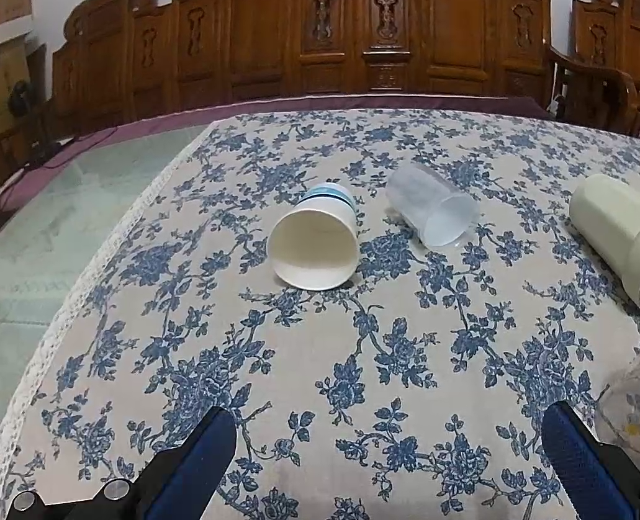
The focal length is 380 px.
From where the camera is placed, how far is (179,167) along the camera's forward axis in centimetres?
55.0

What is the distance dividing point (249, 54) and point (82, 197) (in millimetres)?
957

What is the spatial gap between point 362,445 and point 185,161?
0.515 m

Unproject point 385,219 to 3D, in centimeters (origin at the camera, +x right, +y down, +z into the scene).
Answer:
(6.5, -4.1, 37.5)

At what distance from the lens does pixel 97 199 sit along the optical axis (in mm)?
529

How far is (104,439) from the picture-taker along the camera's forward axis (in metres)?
0.211

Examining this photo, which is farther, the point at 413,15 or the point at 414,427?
the point at 413,15

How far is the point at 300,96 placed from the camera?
1.283 m

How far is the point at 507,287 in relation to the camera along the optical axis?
28.3 centimetres

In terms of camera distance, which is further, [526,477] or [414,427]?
[414,427]

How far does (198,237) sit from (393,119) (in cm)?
41.0

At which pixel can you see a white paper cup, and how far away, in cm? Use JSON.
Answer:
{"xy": [316, 245], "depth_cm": 28.8}

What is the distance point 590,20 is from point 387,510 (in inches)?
64.21

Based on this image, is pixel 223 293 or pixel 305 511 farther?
pixel 223 293

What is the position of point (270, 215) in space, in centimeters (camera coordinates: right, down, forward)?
(-5.3, -4.8, 40.3)

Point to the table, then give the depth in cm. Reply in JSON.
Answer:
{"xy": [390, 349], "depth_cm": 24.9}

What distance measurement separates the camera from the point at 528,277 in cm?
29.0

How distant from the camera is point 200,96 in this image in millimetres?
1338

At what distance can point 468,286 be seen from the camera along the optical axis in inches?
11.37

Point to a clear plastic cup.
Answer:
[434,210]
